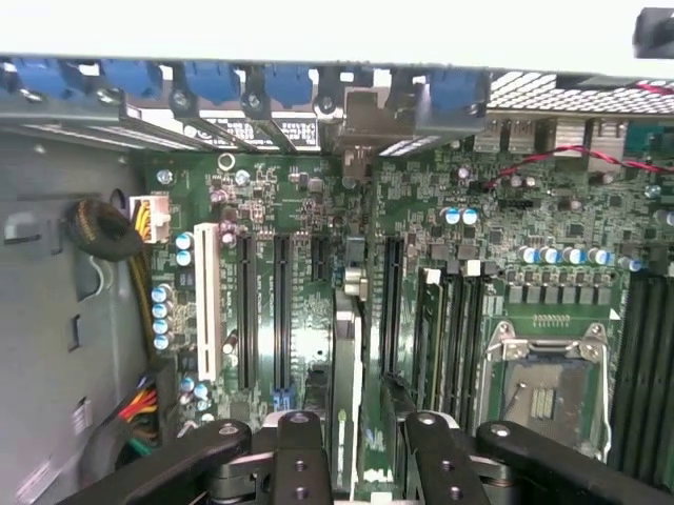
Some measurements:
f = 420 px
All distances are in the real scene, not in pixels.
From the spot at pixel (222, 142), how far is the spot at pixel (82, 109)? Roughly is fine.

7 cm

Report the point-to-point distance between the spot at pixel (356, 121) and the spot at pixel (39, 324). Roughly is fine.

14 cm

Distance of the spot at pixel (356, 121) from camera < 20 cm?

Yep

Give me the depth of the spot at pixel (47, 16). Roughly is fine.

7 cm

